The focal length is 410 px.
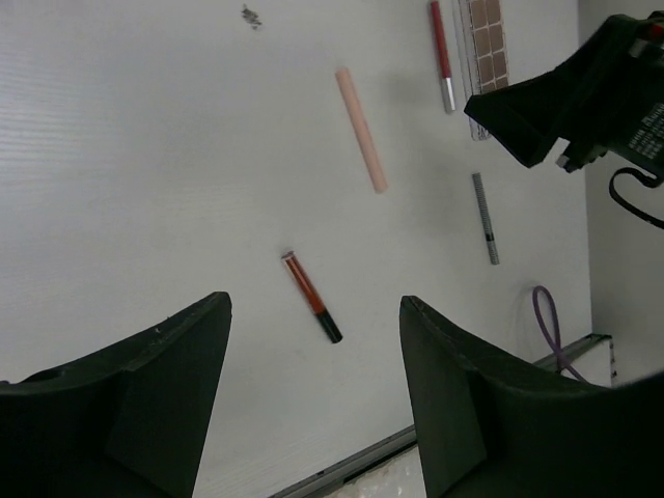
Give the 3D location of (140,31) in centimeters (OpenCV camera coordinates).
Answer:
(-14.3, -17.0, 30.5)

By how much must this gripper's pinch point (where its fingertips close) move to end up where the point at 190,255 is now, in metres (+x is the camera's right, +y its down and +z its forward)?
(-0.106, -0.017, 0.180)

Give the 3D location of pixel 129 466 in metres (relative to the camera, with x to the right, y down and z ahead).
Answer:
(-0.038, 0.040, 0.076)

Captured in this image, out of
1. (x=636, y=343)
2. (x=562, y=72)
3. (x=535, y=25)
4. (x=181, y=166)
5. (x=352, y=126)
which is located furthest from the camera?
(x=636, y=343)

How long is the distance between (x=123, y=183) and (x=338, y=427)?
306 mm

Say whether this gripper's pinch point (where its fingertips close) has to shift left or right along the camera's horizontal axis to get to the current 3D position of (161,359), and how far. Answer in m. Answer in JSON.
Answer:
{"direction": "left", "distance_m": 0.032}

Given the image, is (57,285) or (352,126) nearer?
(57,285)

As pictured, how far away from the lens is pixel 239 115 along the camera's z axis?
1.150ft

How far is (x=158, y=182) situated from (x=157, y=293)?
86mm

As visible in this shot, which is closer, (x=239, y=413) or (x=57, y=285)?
(x=57, y=285)

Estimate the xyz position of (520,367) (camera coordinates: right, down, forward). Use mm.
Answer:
(39, 23, 81)

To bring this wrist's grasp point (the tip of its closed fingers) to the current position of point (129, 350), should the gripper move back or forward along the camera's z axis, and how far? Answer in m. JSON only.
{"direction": "back", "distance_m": 0.059}

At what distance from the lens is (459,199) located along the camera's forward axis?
0.52 m

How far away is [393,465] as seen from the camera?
1.502 feet

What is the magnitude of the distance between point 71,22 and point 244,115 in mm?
136

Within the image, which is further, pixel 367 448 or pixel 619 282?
pixel 619 282

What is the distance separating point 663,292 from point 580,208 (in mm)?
215

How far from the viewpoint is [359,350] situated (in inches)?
16.89

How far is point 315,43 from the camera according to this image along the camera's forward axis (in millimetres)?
393

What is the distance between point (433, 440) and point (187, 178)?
0.29 metres

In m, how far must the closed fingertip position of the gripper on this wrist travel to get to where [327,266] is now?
0.26

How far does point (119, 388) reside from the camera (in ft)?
0.24

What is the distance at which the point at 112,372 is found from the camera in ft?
0.25

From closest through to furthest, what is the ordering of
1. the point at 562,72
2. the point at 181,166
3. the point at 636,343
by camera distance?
the point at 562,72, the point at 181,166, the point at 636,343

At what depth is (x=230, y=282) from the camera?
1.146 ft

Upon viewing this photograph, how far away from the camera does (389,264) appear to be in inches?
17.74

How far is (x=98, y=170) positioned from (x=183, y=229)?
0.240 ft
